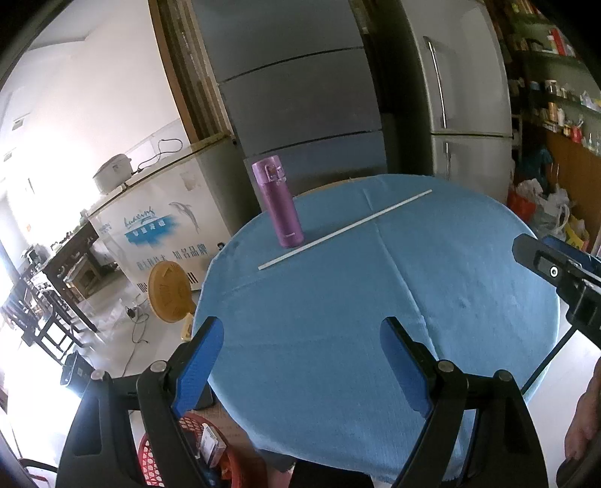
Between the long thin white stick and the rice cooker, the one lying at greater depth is the rice cooker.
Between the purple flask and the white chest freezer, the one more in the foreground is the purple flask.
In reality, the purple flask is 62 mm wide.
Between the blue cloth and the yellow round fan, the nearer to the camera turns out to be the blue cloth.
